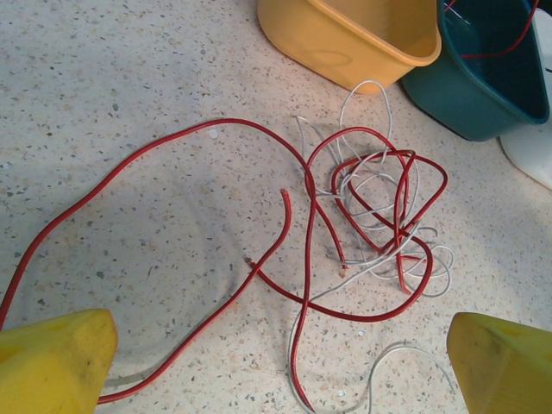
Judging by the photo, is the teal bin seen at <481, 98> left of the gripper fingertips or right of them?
Right
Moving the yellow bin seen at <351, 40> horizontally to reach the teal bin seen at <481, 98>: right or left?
Right
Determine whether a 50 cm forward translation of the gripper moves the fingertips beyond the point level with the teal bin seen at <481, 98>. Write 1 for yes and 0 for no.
1
